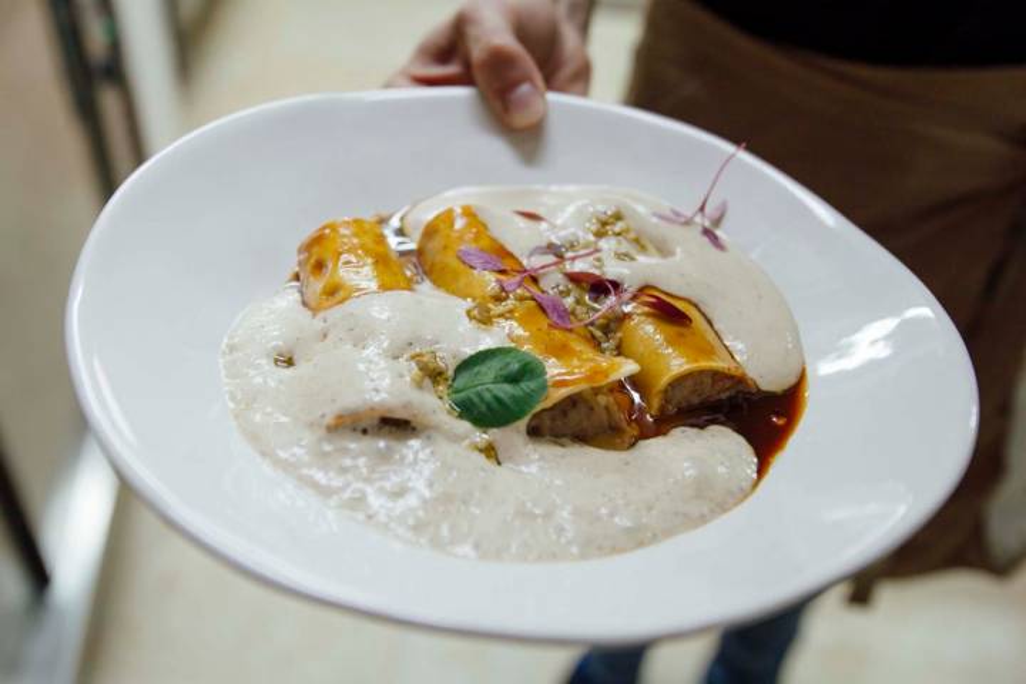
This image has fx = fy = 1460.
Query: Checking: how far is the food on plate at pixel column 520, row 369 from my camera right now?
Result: 0.47 metres.
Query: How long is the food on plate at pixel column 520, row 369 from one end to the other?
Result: 0.19 metres end to end.
